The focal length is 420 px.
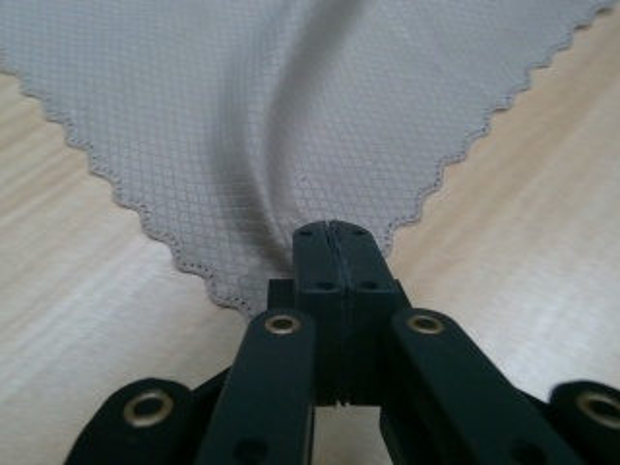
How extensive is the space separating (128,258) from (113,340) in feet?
0.071

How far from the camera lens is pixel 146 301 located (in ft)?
0.349

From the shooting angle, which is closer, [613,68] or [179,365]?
[179,365]

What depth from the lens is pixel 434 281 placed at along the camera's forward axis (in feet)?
0.375

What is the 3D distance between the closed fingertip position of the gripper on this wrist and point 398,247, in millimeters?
21

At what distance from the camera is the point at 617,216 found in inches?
5.01

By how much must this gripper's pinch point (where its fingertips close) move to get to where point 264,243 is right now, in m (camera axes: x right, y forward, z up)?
(-0.016, 0.002, 0.004)

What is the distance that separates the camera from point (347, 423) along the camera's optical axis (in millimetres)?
97

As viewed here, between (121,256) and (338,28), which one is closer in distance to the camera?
(121,256)

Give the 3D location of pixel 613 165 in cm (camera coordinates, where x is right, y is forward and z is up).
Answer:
(9.4, 13.5, 2.1)

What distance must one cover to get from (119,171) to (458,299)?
0.103 metres

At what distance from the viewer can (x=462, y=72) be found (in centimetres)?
14.6

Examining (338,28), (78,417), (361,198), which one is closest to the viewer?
(78,417)

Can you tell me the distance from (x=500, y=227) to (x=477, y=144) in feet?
0.095

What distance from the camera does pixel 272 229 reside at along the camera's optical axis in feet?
0.381

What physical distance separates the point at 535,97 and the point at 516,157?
0.027 metres

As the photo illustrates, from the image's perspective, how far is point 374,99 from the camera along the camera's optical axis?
0.139 metres

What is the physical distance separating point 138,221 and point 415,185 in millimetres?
81

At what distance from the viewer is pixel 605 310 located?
0.376ft

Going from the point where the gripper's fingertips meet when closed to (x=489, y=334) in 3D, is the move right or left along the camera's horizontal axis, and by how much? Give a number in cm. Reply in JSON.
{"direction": "right", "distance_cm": 4.2}

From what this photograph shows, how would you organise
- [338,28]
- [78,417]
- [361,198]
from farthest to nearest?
[338,28] > [361,198] > [78,417]

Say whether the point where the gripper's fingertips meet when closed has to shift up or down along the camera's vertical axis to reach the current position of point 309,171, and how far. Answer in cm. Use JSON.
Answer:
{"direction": "up", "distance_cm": 2.5}

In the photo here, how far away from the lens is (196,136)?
128 mm

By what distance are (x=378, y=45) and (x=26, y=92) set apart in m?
0.120

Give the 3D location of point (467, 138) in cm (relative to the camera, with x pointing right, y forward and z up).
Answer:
(4.9, 13.5, 3.0)

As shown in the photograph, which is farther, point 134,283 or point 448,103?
point 448,103

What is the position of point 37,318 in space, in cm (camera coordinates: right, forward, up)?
(-6.9, 10.2, -2.2)
